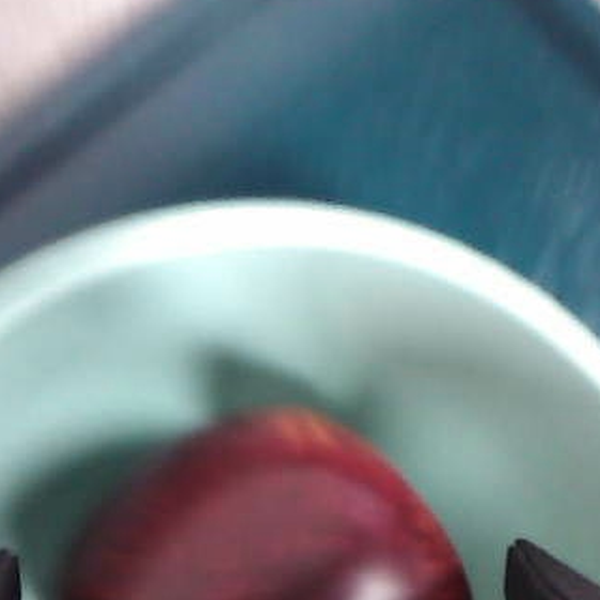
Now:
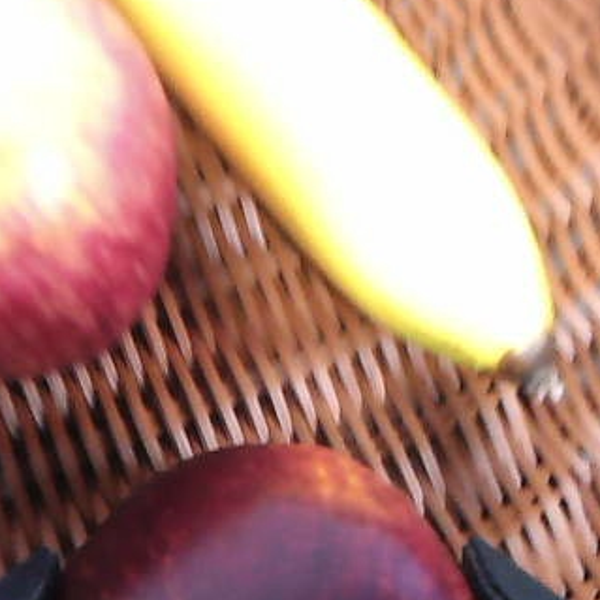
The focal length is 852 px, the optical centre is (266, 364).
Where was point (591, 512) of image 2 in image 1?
out of view
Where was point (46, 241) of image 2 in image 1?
out of view
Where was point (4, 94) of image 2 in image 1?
out of view
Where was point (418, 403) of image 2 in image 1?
out of view
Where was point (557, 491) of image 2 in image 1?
out of view
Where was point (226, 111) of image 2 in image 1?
out of view
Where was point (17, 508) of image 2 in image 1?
out of view
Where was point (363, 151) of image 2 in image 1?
out of view
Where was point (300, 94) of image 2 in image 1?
out of view
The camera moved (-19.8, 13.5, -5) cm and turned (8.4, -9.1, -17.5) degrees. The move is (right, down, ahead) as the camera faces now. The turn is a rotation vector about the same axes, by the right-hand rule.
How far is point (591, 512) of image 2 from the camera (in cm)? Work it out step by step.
Same point in image 1: out of view, so can't triangulate
Depth by eye ~ 16.9 cm
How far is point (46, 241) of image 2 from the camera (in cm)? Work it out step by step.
Same point in image 1: out of view, so can't triangulate
Depth by eye ~ 11.8 cm
